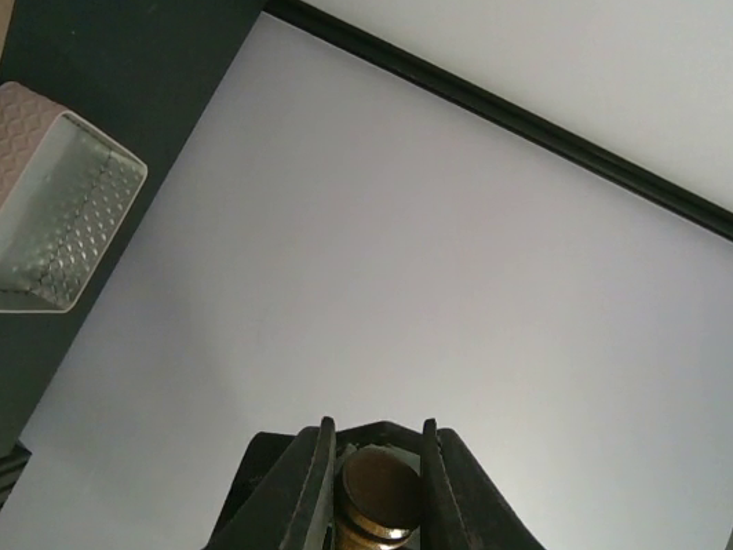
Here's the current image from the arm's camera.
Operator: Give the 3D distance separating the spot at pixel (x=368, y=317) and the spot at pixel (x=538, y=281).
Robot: approx. 25.2 cm
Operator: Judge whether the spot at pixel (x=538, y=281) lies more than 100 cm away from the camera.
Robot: no
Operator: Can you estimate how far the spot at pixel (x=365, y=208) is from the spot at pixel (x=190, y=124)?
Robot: approx. 26.6 cm
